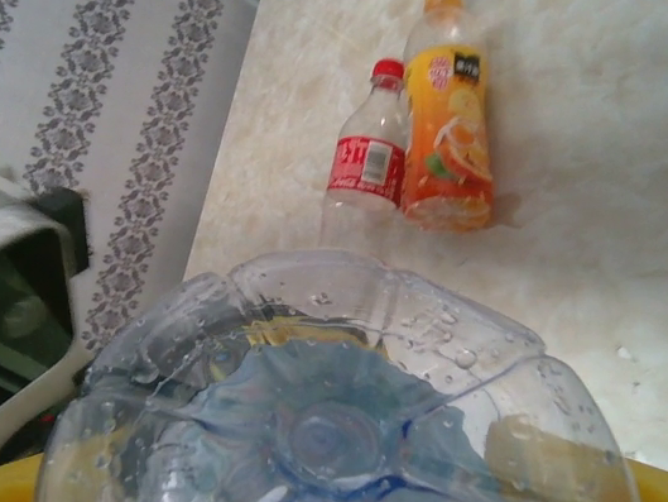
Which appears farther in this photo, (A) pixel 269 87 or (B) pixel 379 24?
(A) pixel 269 87

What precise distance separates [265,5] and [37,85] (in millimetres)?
357

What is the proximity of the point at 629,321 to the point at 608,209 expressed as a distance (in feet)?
0.227

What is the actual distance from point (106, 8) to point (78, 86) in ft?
0.411

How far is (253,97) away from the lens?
730 millimetres

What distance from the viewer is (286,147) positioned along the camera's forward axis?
617 mm

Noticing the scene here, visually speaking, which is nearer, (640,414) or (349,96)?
(640,414)

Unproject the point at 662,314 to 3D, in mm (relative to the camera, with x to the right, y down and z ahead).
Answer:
(175, 34, 267)

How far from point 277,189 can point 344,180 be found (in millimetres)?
214

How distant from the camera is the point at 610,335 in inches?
11.16

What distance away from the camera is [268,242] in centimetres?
59.0

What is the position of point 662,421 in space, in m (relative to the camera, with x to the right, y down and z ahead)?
(0.167, 0.087, 0.254)

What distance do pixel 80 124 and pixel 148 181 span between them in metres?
0.124

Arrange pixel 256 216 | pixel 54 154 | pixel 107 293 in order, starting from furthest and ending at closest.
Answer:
pixel 107 293, pixel 54 154, pixel 256 216

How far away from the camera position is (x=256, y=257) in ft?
1.948

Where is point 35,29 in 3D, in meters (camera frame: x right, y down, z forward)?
(-0.406, -0.301, 0.664)

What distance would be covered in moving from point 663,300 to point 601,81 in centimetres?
14.9

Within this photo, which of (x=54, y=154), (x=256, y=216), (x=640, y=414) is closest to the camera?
(x=640, y=414)

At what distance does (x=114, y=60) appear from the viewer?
0.730 m

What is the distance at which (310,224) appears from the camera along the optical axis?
0.533m

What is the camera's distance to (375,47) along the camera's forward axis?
528 millimetres

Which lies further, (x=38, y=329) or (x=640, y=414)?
(x=640, y=414)

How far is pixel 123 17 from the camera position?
2.409ft
